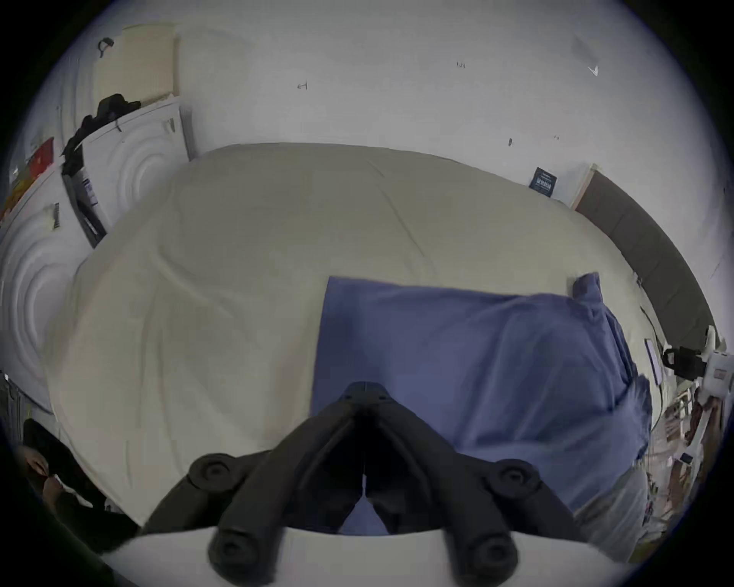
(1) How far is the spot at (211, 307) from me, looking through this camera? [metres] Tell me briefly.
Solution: Approximately 0.220 m.
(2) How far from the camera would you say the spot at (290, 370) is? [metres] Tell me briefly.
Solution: Around 0.191 m.
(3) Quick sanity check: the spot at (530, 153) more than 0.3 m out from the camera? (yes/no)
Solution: yes
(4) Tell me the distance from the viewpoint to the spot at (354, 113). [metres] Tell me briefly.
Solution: 0.714 m from the camera.
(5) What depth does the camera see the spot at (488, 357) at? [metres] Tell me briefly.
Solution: 0.222 m, roughly.
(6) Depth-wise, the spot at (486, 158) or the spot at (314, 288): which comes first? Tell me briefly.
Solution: It's the spot at (314, 288).
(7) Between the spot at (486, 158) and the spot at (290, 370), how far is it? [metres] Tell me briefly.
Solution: About 1.154 m, straight-line.
